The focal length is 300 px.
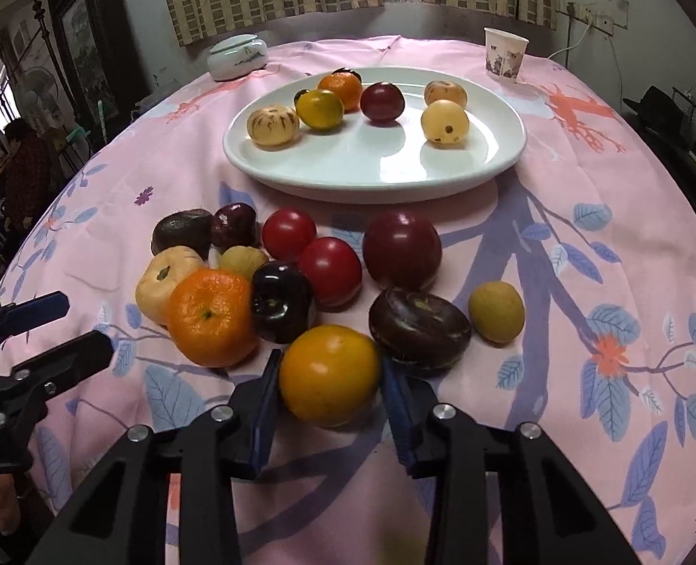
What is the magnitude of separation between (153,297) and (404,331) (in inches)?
5.00

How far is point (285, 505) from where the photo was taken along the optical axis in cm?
9.1

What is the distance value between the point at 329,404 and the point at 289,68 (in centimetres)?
53.3

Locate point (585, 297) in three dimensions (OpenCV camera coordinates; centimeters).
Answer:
(13.7, 0.9, 13.0)

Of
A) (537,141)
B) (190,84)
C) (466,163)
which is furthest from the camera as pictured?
(190,84)

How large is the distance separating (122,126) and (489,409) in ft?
6.149

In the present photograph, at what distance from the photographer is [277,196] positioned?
0.649ft

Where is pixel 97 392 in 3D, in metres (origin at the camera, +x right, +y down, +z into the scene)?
(-0.149, 0.067, 0.120)

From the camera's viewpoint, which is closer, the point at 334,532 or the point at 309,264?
the point at 334,532

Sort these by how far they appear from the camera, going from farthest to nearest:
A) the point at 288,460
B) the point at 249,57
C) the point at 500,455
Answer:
the point at 249,57
the point at 288,460
the point at 500,455

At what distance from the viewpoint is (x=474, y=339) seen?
12.8 centimetres

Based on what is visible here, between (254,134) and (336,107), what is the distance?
7.3cm

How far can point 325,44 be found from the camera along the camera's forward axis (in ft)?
1.727

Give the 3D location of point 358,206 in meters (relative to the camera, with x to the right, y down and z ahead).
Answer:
(0.007, -0.049, 0.185)

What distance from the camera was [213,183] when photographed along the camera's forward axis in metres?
0.221

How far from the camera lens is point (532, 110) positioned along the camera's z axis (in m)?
0.256

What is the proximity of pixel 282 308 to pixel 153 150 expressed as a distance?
0.360 metres

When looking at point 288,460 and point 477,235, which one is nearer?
point 288,460

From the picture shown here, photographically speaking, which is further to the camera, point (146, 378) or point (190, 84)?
point (190, 84)

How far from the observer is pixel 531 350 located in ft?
0.394

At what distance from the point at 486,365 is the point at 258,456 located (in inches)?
4.01

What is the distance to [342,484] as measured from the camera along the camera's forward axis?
0.317 ft

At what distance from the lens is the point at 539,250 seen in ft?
0.502
